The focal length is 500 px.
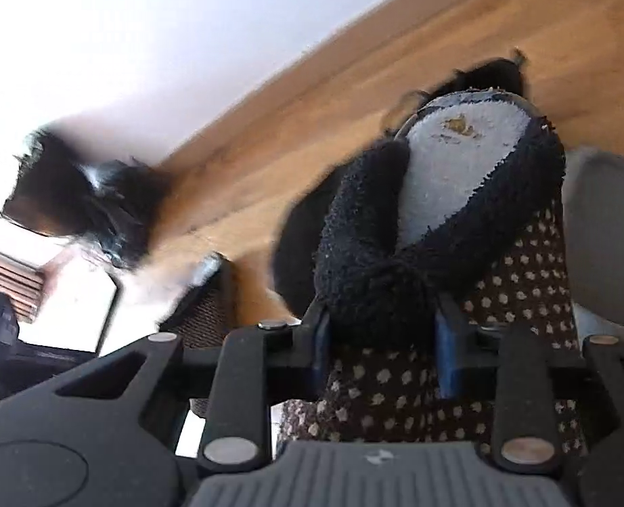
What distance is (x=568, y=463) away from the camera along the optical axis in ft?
0.19

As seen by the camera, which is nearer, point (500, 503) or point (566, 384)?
point (500, 503)

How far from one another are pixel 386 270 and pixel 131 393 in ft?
0.24

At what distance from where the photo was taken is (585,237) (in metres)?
0.28

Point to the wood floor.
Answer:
(611, 29)

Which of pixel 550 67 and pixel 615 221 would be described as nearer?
pixel 615 221

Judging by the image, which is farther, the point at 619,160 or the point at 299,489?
the point at 619,160

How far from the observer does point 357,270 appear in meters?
0.13

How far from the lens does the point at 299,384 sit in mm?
102

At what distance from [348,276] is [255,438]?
2.79 inches

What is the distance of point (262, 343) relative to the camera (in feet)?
0.33

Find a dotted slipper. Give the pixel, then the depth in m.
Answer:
[442,246], 0.136 m

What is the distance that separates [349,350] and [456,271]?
36mm

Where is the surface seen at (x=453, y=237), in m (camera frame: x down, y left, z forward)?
(-0.004, -0.039, 0.137)

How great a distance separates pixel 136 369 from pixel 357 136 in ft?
2.12

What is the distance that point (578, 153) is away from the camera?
0.31m

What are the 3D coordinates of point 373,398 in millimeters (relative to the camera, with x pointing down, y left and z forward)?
(37, -15, 126)

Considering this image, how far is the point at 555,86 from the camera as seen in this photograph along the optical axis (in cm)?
45.4

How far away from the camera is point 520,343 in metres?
0.09
